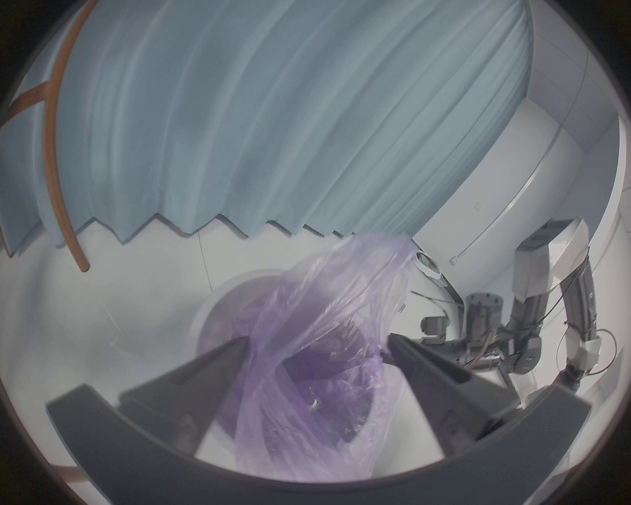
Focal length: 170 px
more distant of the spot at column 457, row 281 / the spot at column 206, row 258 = the spot at column 457, row 281
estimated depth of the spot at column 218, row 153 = 0.32 meters
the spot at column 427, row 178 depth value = 0.91 meters
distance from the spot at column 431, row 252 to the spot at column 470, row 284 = 0.60 meters
